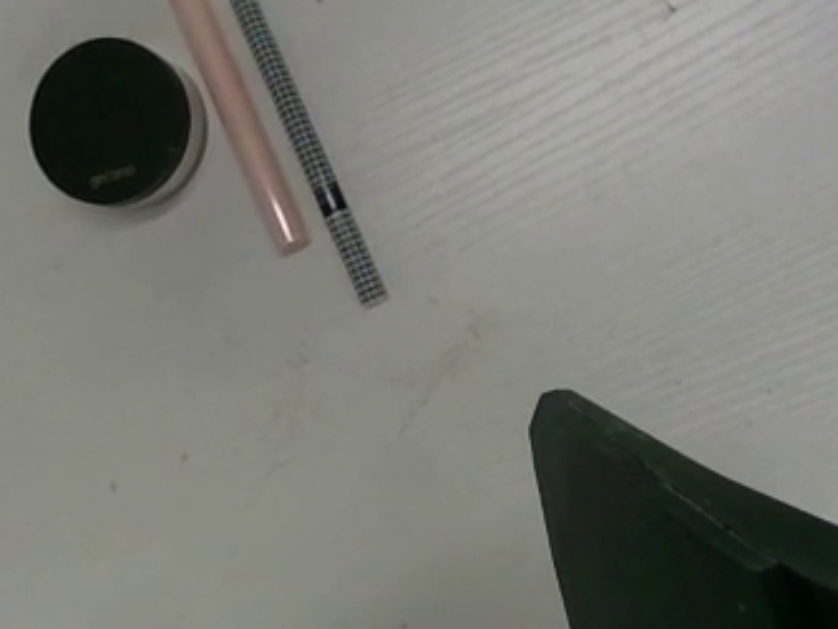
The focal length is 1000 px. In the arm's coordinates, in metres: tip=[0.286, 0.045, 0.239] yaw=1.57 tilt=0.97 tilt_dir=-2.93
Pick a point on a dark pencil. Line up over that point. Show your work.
Dark pencil: pixel (308, 142)
Going straight down, the gripper lands at: (451, 372)
Gap right in the picture ≈ -0.049 m
Gap up in the picture ≈ 0.085 m
Picture right, in the arm's axes = (cos(yaw), sin(yaw)) = (cos(1.57), sin(1.57)) = (0.001, 1.000)
Picture up, in the arm's axes = (-sin(yaw), cos(yaw)) = (-1.000, 0.001)
Move = gap right × picture right + gap up × picture up = -0.049 × (0.001, 1.000) + 0.085 × (-1.000, 0.001) = (-0.085, -0.049) m
Goal = tip + move = (0.286, 0.045) + (-0.085, -0.049) = (0.201, -0.004) m
Length of the move = √((-0.085)² + (-0.049)²) = 0.098 m
Lined up before the move (within 0.02 m)? 0.098 ≥ 0.02, so no
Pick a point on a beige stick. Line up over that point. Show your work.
Beige stick: pixel (227, 91)
Going straight down, the gripper lands at: (451, 372)
Gap right in the picture ≈ -0.079 m
Gap up in the picture ≈ 0.105 m
Picture right, in the arm's axes = (cos(yaw), sin(yaw)) = (cos(1.57), sin(1.57)) = (0.001, 1.000)
Picture up, in the arm's axes = (-sin(yaw), cos(yaw)) = (-1.000, 0.001)
Move = gap right × picture right + gap up × picture up = -0.079 × (0.001, 1.000) + 0.105 × (-1.000, 0.001) = (-0.105, -0.079) m
Goal = tip + move = (0.286, 0.045) + (-0.105, -0.079) = (0.181, -0.034) m
Length of the move = √((-0.105)² + (-0.079)²) = 0.131 m
Lined up before the move (within 0.02 m)? 0.131 ≥ 0.02, so no
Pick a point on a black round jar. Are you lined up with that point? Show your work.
Black round jar: pixel (117, 124)
Going straight down, the gripper lands at: (451, 372)
Gap right in the picture ≈ -0.113 m
Gap up in the picture ≈ 0.091 m
Picture right, in the arm's axes = (cos(yaw), sin(yaw)) = (cos(1.57), sin(1.57)) = (0.001, 1.000)
Picture up, in the arm's axes = (-sin(yaw), cos(yaw)) = (-1.000, 0.001)
Move = gap right × picture right + gap up × picture up = -0.113 × (0.001, 1.000) + 0.091 × (-1.000, 0.001) = (-0.091, -0.113) m
Goal = tip + move = (0.286, 0.045) + (-0.091, -0.113) = (0.195, -0.068) m
Length of the move = √((-0.091)² + (-0.113)²) = 0.145 m
Lined up (within 0.02 m)? 0.145 ≥ 0.02, so no
